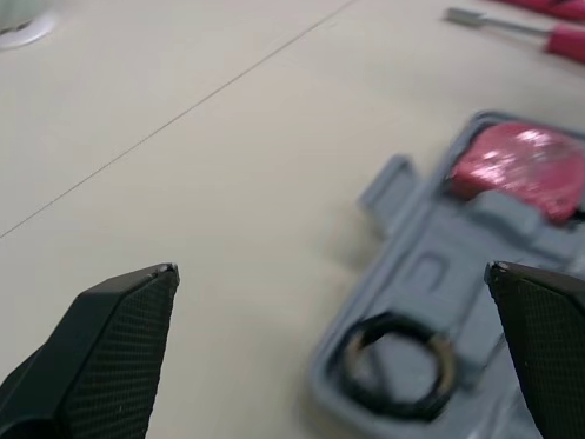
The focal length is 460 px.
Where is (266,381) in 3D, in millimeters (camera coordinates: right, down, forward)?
(-11, 66, 184)

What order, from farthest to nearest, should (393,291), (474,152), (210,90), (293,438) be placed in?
(210,90)
(474,152)
(393,291)
(293,438)

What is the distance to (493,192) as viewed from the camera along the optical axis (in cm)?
23.3

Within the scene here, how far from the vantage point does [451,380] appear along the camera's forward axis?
0.170 metres

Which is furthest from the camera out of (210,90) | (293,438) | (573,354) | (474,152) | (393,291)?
(210,90)

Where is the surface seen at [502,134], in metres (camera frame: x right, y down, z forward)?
(0.120, -0.048, 0.264)

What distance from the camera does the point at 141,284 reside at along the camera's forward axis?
83 mm

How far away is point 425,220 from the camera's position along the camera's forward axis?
0.230 meters

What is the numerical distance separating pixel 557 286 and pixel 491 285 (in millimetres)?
23

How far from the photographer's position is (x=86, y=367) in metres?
0.060

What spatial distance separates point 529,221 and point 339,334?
0.376 feet

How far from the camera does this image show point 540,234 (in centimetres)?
22.0

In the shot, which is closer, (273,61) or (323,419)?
(323,419)

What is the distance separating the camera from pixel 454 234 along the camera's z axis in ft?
0.735

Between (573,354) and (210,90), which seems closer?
(573,354)

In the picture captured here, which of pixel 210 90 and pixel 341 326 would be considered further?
pixel 210 90

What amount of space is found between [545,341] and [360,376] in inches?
4.26

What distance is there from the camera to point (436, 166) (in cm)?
27.8

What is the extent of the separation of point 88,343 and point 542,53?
0.408 m

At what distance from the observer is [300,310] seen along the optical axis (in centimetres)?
20.9

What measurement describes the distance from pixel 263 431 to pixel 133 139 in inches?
9.15

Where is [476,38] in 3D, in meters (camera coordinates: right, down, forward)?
(0.155, -0.153, 0.392)
